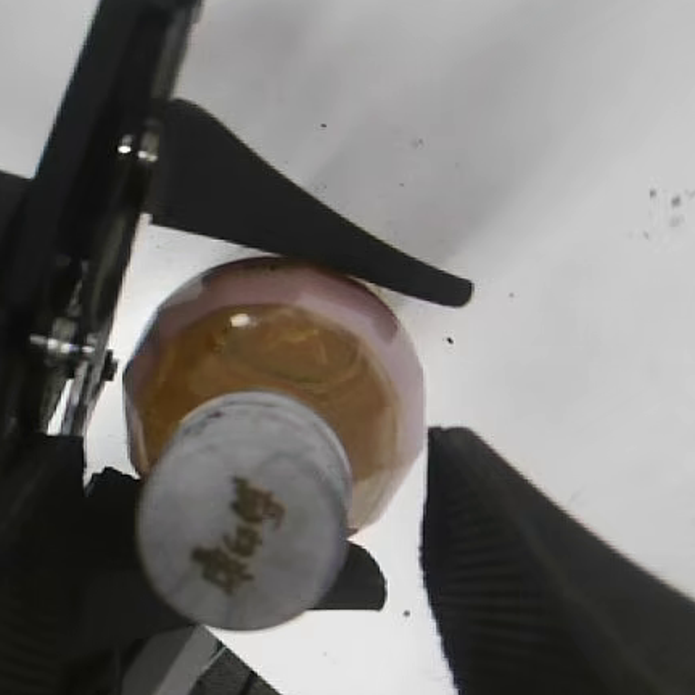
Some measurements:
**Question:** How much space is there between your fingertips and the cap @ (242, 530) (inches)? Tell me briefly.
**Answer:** 0.7 inches away.

